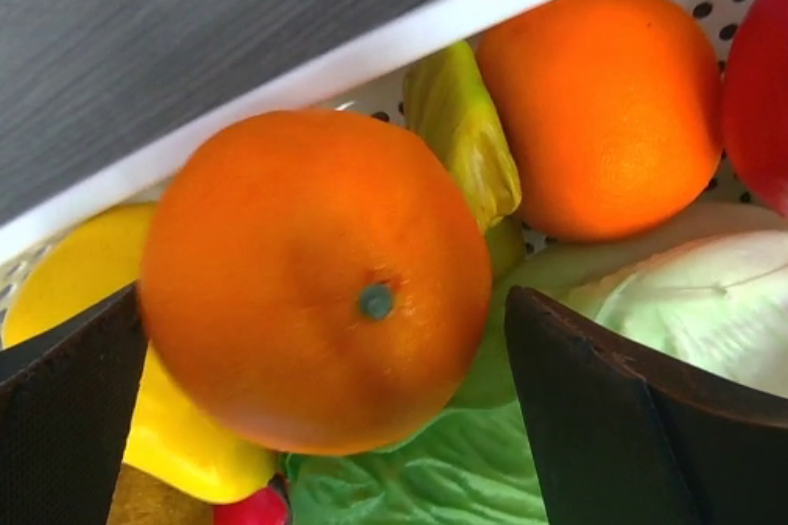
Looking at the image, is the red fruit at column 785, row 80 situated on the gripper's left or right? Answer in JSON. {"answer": "right"}
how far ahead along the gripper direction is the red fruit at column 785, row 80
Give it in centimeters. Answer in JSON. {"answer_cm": 1.7}
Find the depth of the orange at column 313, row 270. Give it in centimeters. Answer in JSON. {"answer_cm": 10.9}
